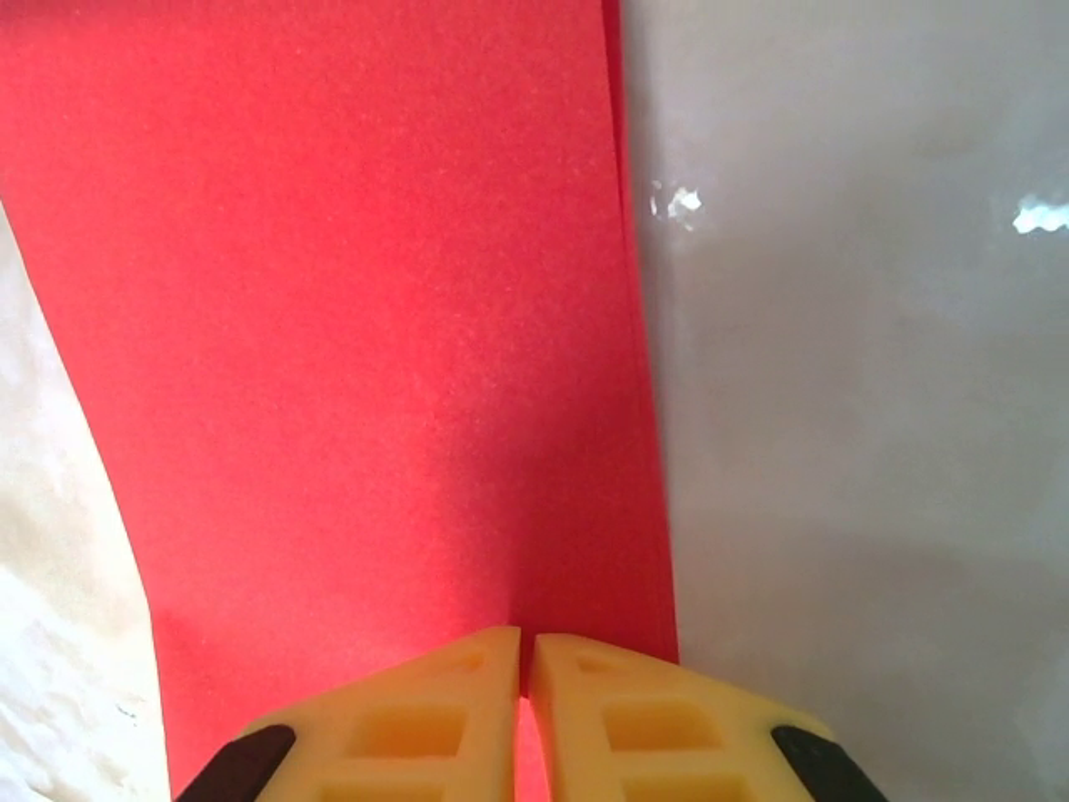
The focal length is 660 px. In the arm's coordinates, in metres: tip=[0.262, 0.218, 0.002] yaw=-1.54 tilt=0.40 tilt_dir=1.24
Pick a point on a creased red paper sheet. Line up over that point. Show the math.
Creased red paper sheet: at (321, 233)
Spot straight below the gripper: (539, 656)
Gap right in the picture ~ -0.027 m
Gap up in the picture ~ 0.058 m
Picture right, in the arm's axes = (cos(yaw), sin(yaw)) = (cos(-1.54), sin(-1.54)) = (0.031, -1.000)
Picture up, in the arm's axes = (-sin(yaw), cos(yaw)) = (1.000, 0.031)
Move = gap right * picture right + gap up * picture up = -0.027 * (0.031, -1.000) + 0.058 * (1.000, 0.031) = (0.057, 0.029) m
Goal = tip + move = (0.262, 0.218) + (0.057, 0.029) = (0.319, 0.247) m
Length of the move = sqrt(0.057**2 + 0.029**2) = 0.064 m
Lined up to begin with (within 0.02 m)? 0.064 >= 0.02, so no
